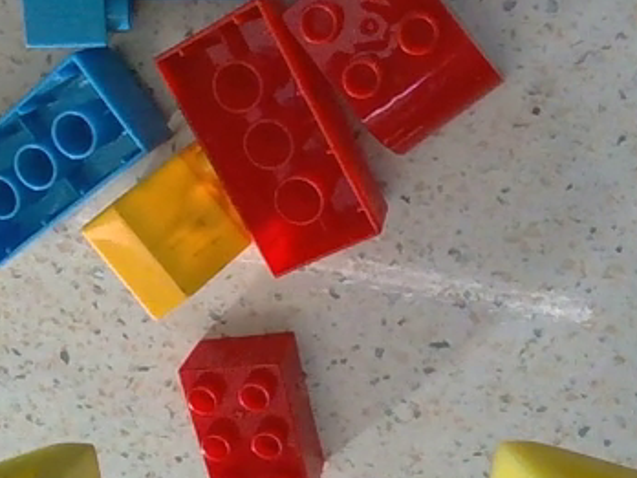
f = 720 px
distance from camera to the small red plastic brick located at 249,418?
21.1 centimeters
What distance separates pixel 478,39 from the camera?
18.0 centimeters
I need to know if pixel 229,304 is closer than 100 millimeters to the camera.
no
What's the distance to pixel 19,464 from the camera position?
8.2 centimeters
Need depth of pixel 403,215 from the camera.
20.0 centimeters
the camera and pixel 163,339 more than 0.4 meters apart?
no
